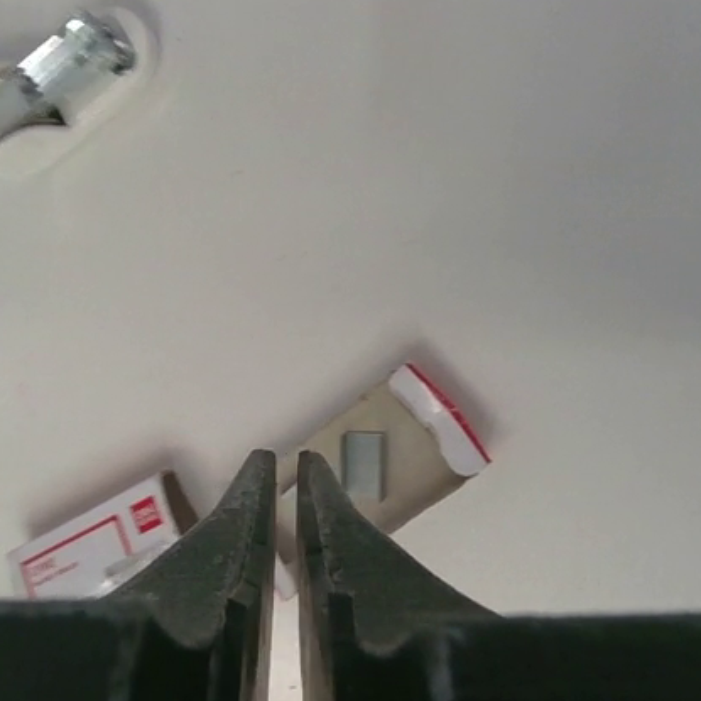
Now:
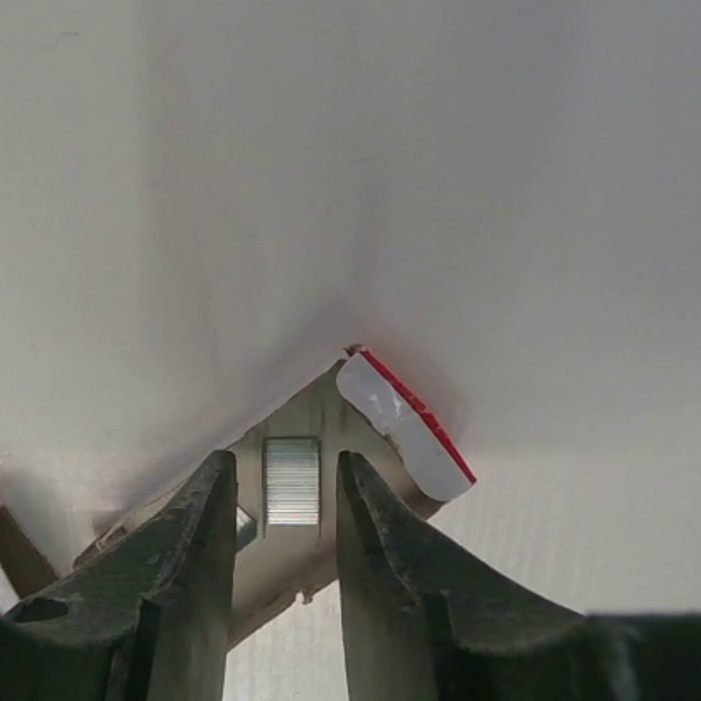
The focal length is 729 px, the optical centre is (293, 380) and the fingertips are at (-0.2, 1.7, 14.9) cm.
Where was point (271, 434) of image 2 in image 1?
[350, 426]
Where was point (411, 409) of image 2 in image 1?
[444, 408]
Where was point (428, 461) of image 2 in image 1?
[457, 447]
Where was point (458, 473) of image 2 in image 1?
[478, 456]
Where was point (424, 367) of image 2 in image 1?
[464, 376]
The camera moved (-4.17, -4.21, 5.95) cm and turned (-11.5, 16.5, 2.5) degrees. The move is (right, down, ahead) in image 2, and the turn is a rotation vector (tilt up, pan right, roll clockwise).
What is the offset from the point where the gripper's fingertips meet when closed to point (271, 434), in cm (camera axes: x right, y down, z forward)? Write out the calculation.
Match in image 1: (350, 426)
Lens distortion: small
Without the rotation = (350, 426) rotated by (11.5, -16.5, -2.5) degrees = (135, 280)
Parallax in y = 280 - 434 = -154 px
Pixels from centre = 280 - 380 = -100 px
Depth = (focal length · move down - pixels from centre · move ahead) / parallax = (729 · (-4.21) - (-100) · 5.95) / (-154) = (-3069.09 - (-595)) / (-154) = -2474.09 / (-154) = 16.1 cm
Right of the camera = (x - centre x) · depth / focal length = (271 - 293) · 16.1 / 729 = -0.5 cm
Down from the camera = (y - centre y) · depth / focal length = (434 - 380) · 16.1 / 729 = 1.2 cm
Offset = (right, down, depth) - fingertips = (-0.5, 1.2, 16.1) - (-0.2, 1.7, 14.9) = (-0.3, -0.5, 1.2) cm
If I closed now, would that point be between the fingertips? maybe
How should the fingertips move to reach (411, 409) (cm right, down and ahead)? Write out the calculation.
Match in image 1: (444, 408)
Lens distortion: small
Without the rotation = (444, 408) rotated by (11.5, -16.5, -2.5) degrees = (230, 258)
Parallax in x = 230 - 411 = -181 px
Pixels from centre = 230 - 293 = -63 px
Depth = (focal length · move right - pixels from centre · move ahead) / parallax = (729 · (-4.17) - (-63) · 5.95) / (-181) = (-3039.93 - (-374.85)) / (-181) = -2665.08 / (-181) = 14.7 cm
Right of the camera = (x - centre x) · depth / focal length = (411 - 293) · 14.7 / 729 = 2.4 cm
Down from the camera = (y - centre y) · depth / focal length = (409 - 380) · 14.7 / 729 = 0.6 cm
Offset = (right, down, depth) - fingertips = (2.4, 0.6, 14.7) - (-0.2, 1.7, 14.9) = (2.6, -1.1, -0.2) cm
If I closed now, would that point be between the fingertips? maybe
